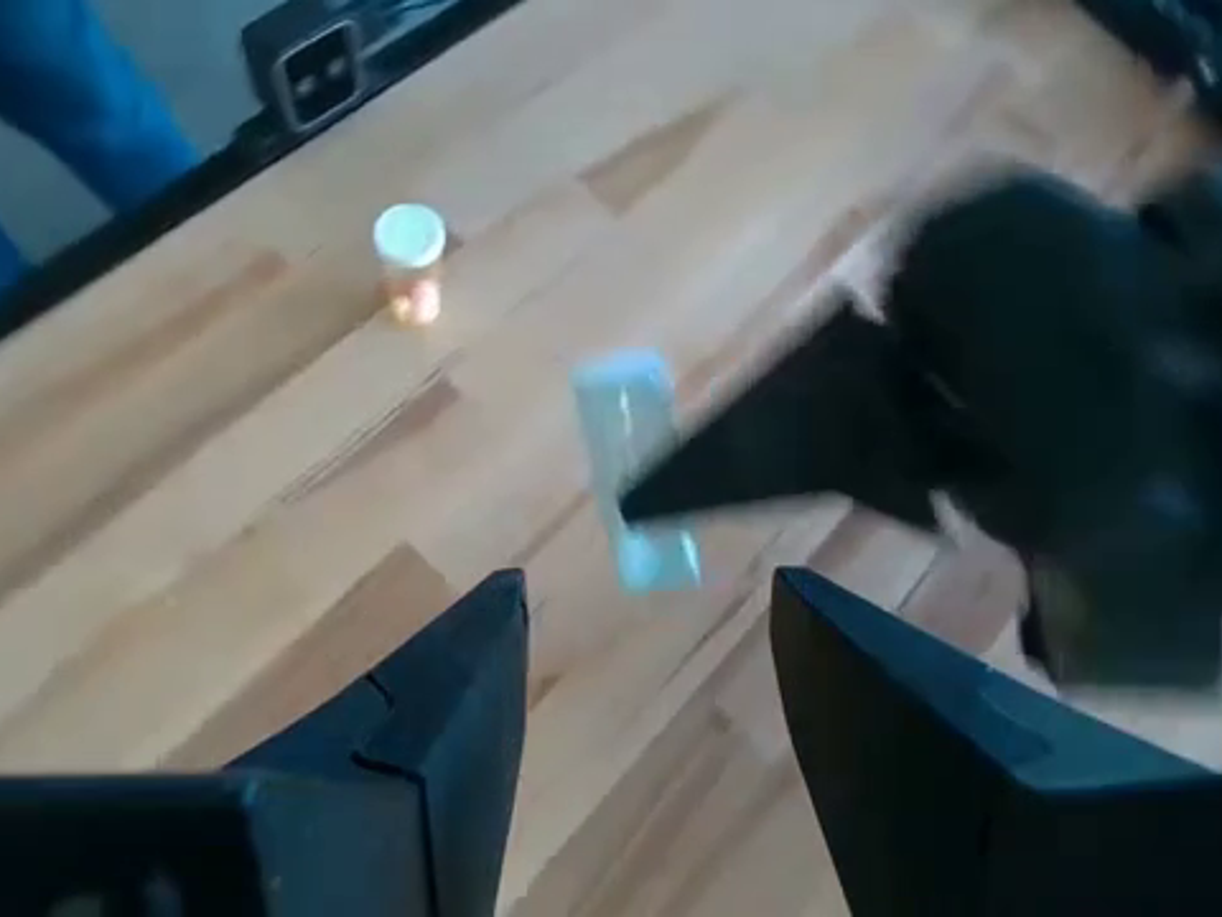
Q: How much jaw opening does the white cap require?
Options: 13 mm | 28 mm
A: 28 mm
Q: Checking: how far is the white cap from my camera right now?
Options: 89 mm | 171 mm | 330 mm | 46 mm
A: 330 mm
